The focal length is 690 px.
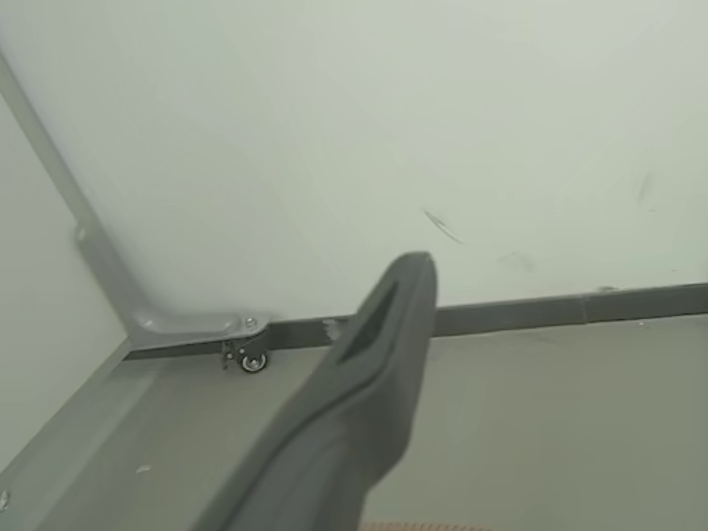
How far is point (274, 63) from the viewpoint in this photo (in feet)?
2.780

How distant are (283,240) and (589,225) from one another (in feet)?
1.359

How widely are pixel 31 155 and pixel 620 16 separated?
2.485ft

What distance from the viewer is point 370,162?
2.868 feet

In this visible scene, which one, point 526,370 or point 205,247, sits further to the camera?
point 205,247

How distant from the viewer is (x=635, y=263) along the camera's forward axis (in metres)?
0.816

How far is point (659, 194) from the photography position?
75.4 centimetres

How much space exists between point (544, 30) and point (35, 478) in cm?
80.1

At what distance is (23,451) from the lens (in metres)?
0.942

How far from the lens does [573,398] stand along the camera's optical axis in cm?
78.7

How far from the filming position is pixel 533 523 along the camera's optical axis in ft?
2.193

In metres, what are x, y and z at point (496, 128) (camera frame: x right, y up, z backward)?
(0.160, 0.157, -0.787)

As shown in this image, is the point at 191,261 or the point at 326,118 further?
the point at 191,261

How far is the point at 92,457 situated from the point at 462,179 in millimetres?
615

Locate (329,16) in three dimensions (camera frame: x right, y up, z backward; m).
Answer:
(-0.026, 0.273, -0.789)

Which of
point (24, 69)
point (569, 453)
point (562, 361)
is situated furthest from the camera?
point (24, 69)

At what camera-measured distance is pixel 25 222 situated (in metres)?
0.989

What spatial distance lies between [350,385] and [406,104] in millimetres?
756

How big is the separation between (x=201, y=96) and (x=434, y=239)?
32.9 cm

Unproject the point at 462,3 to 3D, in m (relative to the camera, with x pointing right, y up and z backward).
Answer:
(0.111, 0.275, -0.723)

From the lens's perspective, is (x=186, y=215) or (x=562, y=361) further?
(x=186, y=215)

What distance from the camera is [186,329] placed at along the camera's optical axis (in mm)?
1084

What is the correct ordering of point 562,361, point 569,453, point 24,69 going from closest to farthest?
1. point 569,453
2. point 562,361
3. point 24,69
